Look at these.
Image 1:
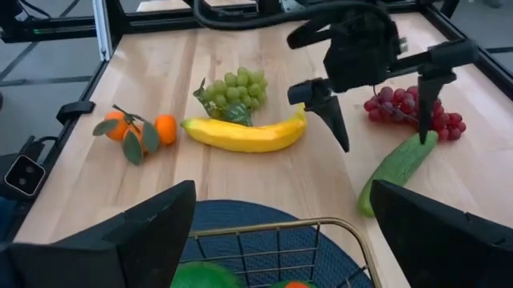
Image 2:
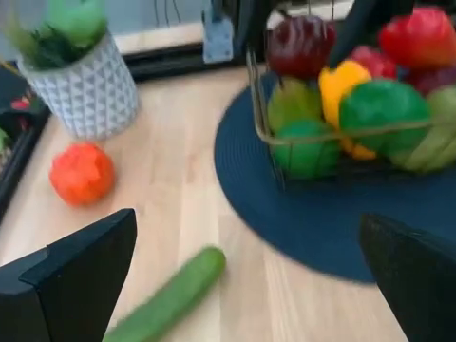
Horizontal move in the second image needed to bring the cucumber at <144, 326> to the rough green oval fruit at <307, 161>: right.
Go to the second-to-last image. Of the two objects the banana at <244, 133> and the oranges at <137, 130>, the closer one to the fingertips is the banana.
